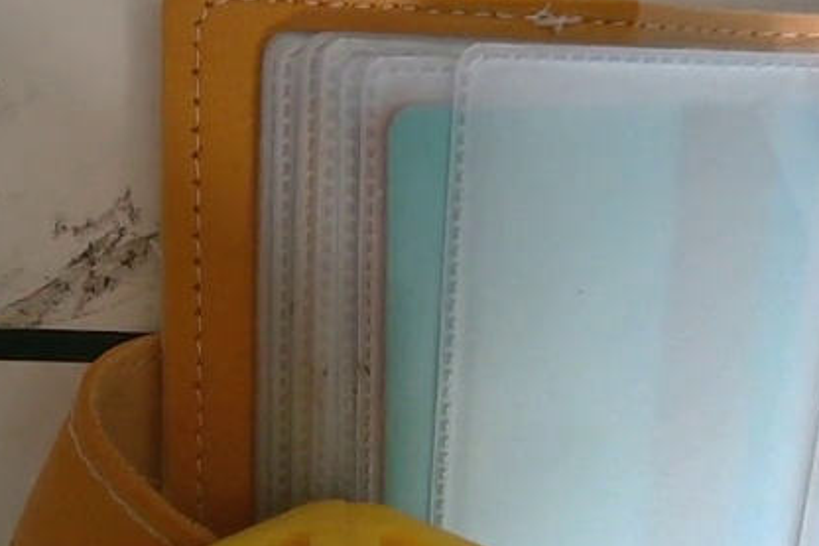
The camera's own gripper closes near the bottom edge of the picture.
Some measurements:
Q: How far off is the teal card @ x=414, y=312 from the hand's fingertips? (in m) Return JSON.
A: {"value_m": 0.030}
